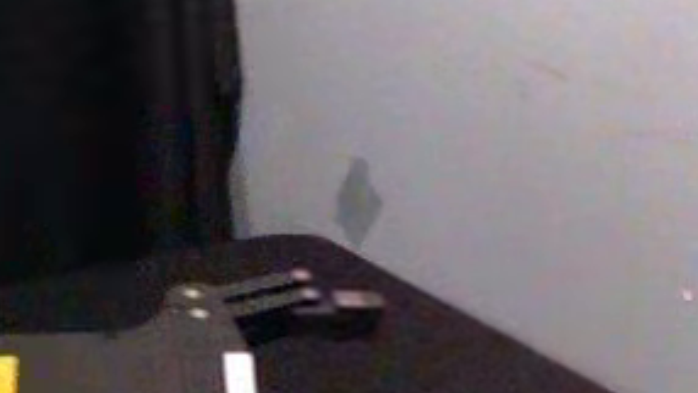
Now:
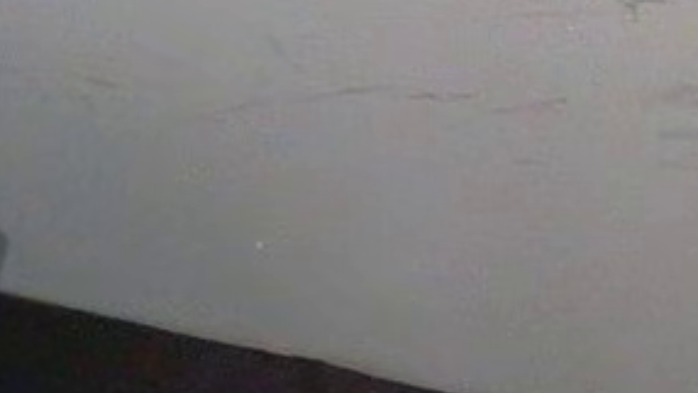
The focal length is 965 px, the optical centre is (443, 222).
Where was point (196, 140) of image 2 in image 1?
[646, 157]
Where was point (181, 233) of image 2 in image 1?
[592, 254]
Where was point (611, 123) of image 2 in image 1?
out of view
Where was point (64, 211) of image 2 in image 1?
[457, 193]
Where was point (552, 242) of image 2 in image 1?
out of view
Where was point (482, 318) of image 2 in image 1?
out of view
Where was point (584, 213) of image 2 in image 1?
out of view
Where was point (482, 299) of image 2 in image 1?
out of view
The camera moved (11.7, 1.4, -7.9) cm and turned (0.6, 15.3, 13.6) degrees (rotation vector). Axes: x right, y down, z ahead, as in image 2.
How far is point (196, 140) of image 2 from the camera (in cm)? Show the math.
In image 1: (646, 157)
Lens distortion: small
Corrected for the turn = (646, 157) rotated by (-0.6, -15.3, -13.6) degrees = (368, 153)
Disparity in x = 368 − 196 = 172 px
Pixels from centre = 368 − 443 = -75 px
Depth = (focal length × move right − pixels from centre × move ahead) ÷ disparity = (965 × 11.7 − (-75) × (-7.9)) ÷ 172 = (11290.5 − 592.5) ÷ 172 = 10698 ÷ 172 = 62.2 cm
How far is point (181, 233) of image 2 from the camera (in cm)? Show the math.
In image 1: (592, 254)
Lens distortion: small
Corrected for the turn = (592, 254) rotated by (-0.6, -15.3, -13.6) degrees = (340, 259)
Disparity in x = 340 − 181 = 159 px
Pixels from centre = 340 − 443 = -103 px
Depth = (focal length × move right − pixels from centre × move ahead) ÷ disparity = (965 × 11.7 − (-103) × (-7.9)) ÷ 159 = (11290.5 − 813.7) ÷ 159 = 10476.8 ÷ 159 = 65.9 cm
